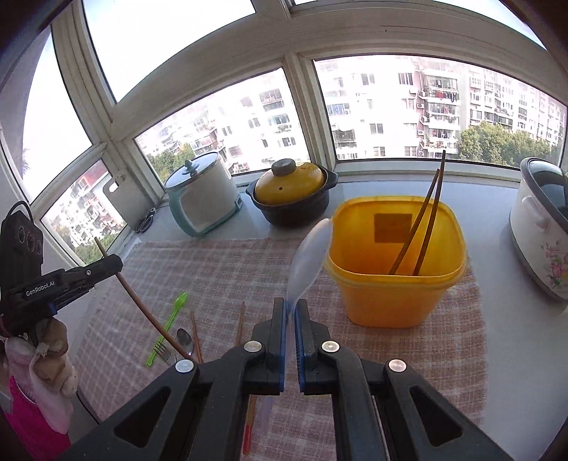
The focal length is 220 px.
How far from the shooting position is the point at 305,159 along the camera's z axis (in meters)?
0.574

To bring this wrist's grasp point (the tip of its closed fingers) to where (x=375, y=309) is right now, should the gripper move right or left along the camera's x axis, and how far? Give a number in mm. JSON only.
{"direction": "right", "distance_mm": 96}

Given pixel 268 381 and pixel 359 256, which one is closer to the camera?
pixel 268 381

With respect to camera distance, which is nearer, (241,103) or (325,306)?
(325,306)

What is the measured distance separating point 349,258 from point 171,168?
2.463 feet

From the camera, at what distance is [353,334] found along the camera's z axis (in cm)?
27.3

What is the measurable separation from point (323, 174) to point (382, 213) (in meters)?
0.215

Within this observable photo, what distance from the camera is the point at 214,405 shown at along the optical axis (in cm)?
4.8

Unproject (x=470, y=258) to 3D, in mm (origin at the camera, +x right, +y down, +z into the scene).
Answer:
(316, 20, 276)

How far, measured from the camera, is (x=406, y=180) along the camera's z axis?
1.528ft

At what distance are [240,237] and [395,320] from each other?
36.6 cm

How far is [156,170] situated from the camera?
0.737 meters

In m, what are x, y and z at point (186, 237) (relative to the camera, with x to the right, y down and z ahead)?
(-0.276, -0.027, 0.562)

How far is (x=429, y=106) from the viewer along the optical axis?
0.354 meters

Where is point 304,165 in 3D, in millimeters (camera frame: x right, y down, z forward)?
(38, -166, 427)

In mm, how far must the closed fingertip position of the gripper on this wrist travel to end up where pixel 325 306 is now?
202

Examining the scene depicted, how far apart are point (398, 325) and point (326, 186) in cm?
27.1

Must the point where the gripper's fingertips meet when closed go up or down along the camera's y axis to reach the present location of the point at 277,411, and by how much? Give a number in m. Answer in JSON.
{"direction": "down", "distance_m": 0.178}

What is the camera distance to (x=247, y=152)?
23.70 inches

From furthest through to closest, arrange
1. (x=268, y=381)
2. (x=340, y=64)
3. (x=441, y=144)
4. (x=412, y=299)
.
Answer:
1. (x=441, y=144)
2. (x=340, y=64)
3. (x=412, y=299)
4. (x=268, y=381)

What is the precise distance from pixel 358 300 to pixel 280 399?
0.556ft

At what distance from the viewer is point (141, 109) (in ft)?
1.517

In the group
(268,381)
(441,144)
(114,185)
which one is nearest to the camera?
(268,381)

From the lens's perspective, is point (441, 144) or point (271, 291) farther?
point (441, 144)

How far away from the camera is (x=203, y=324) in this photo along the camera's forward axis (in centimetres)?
35.3

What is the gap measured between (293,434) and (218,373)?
0.236m

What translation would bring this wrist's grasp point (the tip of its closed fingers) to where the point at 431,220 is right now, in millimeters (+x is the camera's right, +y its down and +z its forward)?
(161, -66, 75)
